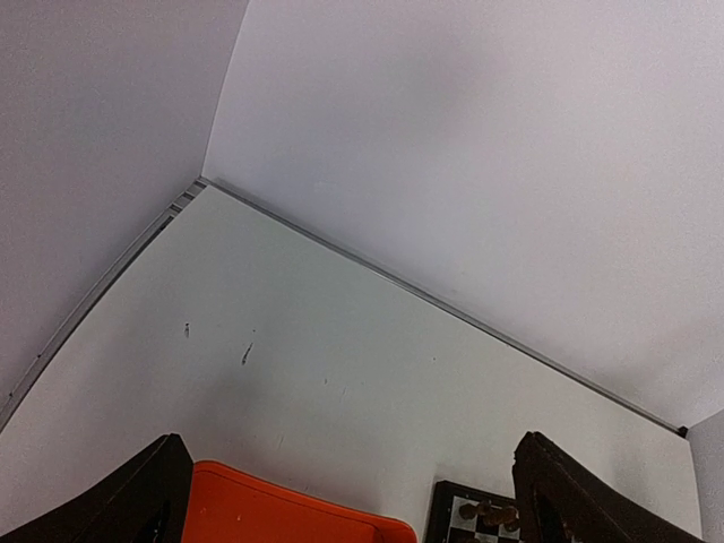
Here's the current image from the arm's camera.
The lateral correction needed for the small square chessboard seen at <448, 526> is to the right.
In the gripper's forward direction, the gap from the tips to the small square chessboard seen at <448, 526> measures 4.1 in.
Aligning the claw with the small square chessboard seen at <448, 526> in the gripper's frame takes 3.6 in right and 10.4 in down.
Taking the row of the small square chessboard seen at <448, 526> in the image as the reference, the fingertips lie above it.
